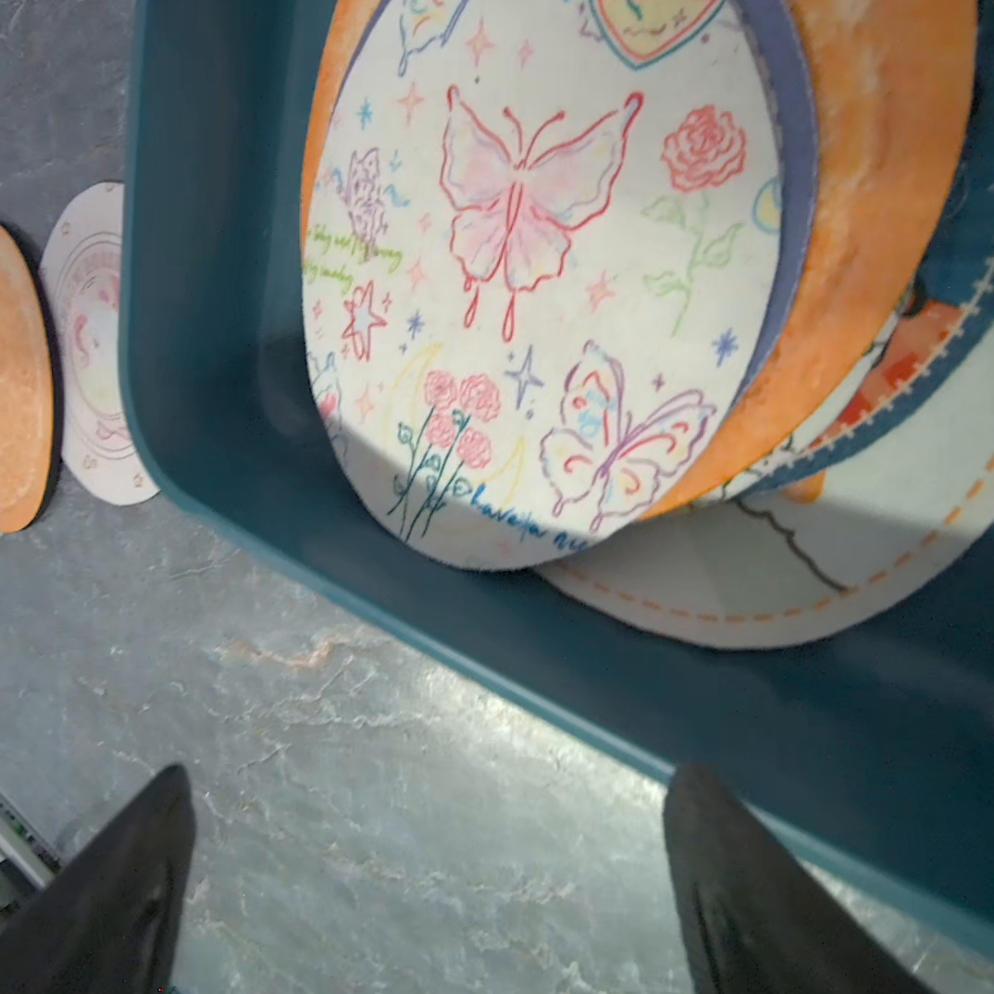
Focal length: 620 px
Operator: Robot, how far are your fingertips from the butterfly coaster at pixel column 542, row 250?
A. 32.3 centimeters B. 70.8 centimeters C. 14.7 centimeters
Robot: C
